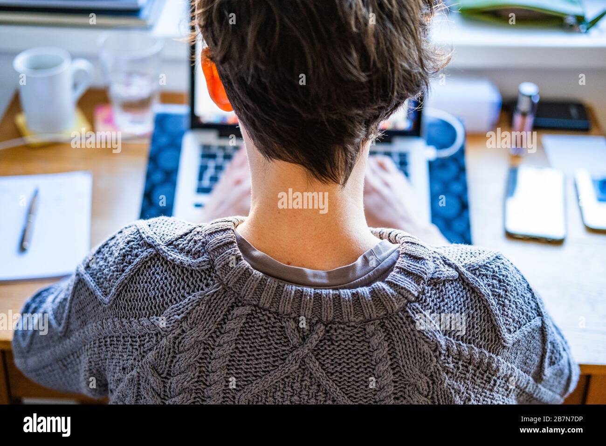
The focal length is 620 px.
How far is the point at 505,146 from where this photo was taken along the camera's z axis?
1.30 metres

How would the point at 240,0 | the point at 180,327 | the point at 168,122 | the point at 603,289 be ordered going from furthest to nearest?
1. the point at 168,122
2. the point at 603,289
3. the point at 180,327
4. the point at 240,0

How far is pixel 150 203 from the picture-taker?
1136 mm

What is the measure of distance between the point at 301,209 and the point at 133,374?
274 mm

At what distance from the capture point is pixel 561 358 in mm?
850

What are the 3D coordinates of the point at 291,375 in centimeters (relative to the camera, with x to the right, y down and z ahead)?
(-1, 16, 67)

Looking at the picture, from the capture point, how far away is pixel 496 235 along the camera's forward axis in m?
1.10

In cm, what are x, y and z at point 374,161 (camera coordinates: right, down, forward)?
(13, -12, 117)

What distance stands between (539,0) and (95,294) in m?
1.15

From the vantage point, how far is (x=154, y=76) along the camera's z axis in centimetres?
133

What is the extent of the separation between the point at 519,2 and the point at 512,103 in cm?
22

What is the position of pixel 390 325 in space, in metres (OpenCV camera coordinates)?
(0.09, 0.11, 0.66)

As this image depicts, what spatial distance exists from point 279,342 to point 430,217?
529mm

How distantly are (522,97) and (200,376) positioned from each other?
0.91 metres

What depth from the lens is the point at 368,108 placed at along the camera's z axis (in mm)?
620

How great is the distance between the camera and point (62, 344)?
85cm

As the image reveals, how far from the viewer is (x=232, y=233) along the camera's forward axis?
700 mm

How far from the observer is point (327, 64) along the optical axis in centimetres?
57

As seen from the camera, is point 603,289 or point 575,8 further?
point 575,8

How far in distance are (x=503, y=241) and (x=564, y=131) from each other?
1.29 feet

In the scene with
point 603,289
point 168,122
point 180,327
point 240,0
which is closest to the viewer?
point 240,0

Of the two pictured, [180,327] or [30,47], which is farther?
[30,47]
